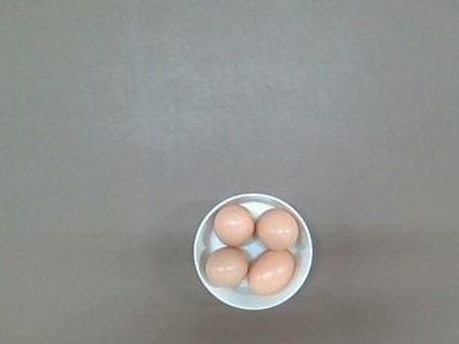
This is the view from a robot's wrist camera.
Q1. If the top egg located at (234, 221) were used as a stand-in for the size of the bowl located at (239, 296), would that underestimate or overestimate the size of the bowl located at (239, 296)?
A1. underestimate

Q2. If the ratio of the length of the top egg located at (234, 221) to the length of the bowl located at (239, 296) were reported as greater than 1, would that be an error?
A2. yes

